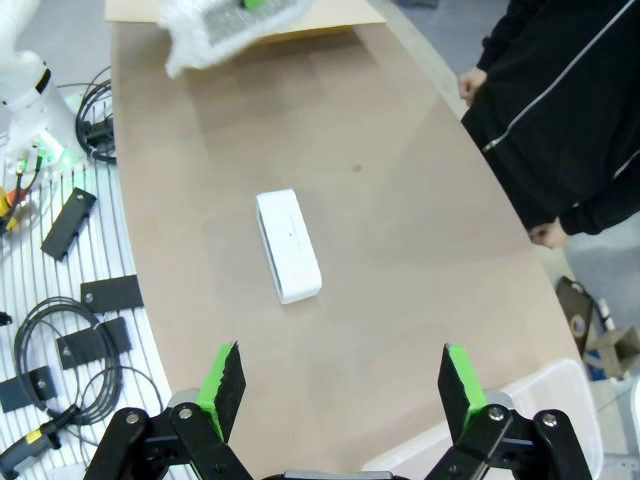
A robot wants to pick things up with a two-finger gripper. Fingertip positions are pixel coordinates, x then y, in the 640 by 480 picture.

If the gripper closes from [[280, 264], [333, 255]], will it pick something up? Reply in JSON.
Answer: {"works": false, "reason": "finger_hits_object"}

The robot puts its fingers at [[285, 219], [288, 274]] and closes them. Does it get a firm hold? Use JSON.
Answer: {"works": false, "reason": "too_narrow"}

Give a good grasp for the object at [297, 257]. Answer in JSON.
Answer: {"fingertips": [[261, 253], [313, 240]]}

